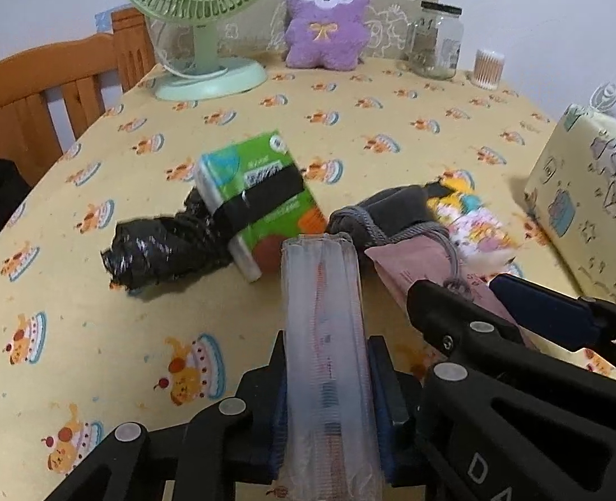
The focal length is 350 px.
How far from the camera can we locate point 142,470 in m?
0.06

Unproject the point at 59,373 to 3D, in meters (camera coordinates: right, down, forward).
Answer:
(-0.136, 0.066, 0.144)

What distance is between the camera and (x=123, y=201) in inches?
9.89

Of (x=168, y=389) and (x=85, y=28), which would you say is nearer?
(x=168, y=389)

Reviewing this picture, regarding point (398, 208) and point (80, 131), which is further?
point (80, 131)

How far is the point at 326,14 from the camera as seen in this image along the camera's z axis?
0.46 metres

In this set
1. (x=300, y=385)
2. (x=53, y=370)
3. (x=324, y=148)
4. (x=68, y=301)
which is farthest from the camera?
(x=324, y=148)

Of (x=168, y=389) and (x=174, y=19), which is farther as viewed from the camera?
(x=174, y=19)

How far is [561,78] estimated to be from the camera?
0.59 meters

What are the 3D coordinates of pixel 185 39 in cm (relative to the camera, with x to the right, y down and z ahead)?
(-24.5, -40.9, 55.2)

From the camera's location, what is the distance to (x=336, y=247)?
0.13m

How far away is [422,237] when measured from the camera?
161 millimetres

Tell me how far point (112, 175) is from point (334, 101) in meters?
0.27

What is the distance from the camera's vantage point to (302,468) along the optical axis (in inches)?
3.04

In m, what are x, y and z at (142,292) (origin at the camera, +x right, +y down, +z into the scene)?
(-0.098, 0.024, 0.187)

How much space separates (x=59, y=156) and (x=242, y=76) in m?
0.57

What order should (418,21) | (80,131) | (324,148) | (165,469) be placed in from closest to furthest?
(165,469) < (324,148) < (418,21) < (80,131)

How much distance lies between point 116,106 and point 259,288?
0.41 meters

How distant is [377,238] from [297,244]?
0.174 feet

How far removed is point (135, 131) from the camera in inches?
13.64

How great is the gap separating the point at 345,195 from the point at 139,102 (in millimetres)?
361

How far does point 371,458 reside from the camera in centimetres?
7.6
